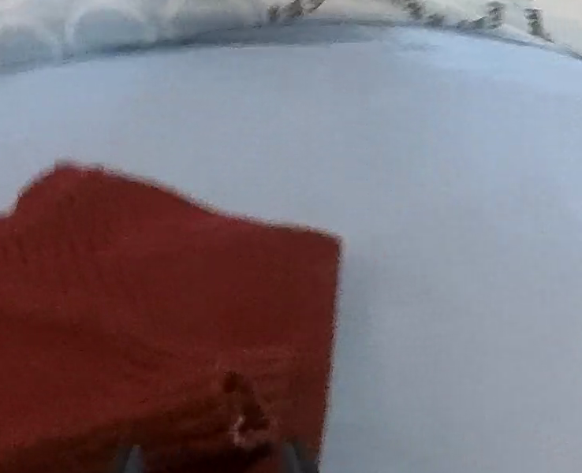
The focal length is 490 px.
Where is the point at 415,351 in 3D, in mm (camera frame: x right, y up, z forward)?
(54, -47, 201)

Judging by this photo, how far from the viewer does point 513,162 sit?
0.329 metres

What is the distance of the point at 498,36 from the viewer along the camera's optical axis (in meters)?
0.490

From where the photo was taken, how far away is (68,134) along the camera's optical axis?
32.9 cm

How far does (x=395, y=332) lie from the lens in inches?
8.19

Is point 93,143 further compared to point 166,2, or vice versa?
point 166,2

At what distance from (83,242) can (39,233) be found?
0.028m

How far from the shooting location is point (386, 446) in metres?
0.167

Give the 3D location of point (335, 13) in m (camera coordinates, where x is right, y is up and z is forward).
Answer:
(0.053, 0.230, 0.462)

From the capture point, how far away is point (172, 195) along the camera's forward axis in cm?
25.1

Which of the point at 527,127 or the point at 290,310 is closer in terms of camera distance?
the point at 290,310

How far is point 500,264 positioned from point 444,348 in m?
0.073

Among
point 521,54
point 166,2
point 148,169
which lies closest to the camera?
point 148,169

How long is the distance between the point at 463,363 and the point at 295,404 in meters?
0.085

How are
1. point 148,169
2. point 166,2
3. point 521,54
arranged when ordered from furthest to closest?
point 521,54 → point 166,2 → point 148,169

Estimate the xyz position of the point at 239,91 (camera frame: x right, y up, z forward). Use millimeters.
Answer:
(-38, 119, 383)

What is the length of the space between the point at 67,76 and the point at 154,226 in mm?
286

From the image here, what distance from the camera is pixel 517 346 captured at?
0.680 ft

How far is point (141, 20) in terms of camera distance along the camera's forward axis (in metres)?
0.445

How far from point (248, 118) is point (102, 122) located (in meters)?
0.109

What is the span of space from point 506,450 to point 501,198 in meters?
0.173

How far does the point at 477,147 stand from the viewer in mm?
338

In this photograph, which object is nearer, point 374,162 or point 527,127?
point 374,162
